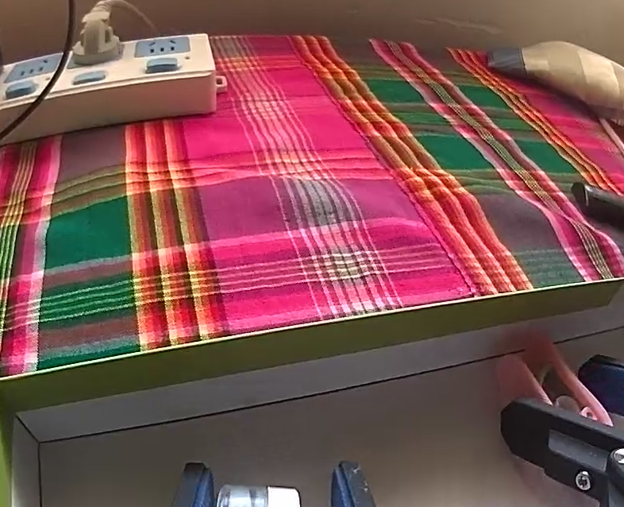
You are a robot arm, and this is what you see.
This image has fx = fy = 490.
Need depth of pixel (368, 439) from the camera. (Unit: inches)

5.3

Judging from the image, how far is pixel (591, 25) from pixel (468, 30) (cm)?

17.1

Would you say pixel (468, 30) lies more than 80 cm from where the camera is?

no

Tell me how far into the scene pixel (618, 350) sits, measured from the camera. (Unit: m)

0.172

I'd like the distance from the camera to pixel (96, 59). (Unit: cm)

25.6

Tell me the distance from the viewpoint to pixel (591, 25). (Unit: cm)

47.2

